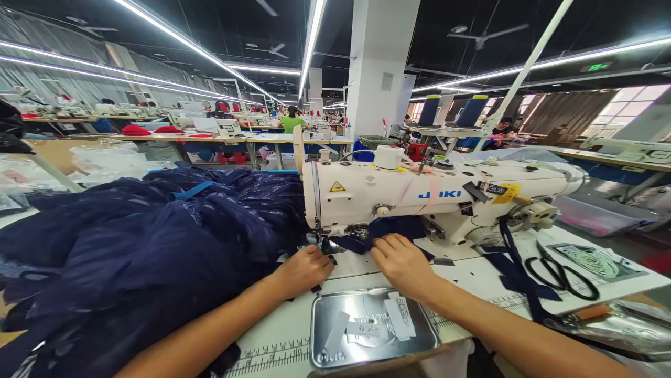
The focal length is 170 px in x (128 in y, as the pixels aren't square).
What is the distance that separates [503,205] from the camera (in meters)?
0.28

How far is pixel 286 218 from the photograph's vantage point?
1.150 ft

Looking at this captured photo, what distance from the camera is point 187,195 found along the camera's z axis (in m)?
0.31

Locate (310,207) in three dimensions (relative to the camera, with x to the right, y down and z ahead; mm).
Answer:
(-42, 32, 213)

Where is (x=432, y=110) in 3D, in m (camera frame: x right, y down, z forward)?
(0.261, -0.308, 0.487)

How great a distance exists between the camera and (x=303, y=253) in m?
0.27

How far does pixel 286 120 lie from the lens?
262.8cm

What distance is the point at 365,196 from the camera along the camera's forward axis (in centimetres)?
22.0

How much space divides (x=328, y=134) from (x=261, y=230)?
6.120 ft

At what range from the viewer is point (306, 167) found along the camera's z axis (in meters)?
0.22

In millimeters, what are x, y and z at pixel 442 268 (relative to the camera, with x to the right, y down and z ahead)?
(194, 208, 328)

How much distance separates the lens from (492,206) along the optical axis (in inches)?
11.04

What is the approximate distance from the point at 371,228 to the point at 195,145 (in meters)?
2.41

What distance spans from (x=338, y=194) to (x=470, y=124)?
1.959 feet

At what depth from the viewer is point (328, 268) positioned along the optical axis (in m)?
0.27

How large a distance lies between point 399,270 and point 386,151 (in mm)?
219
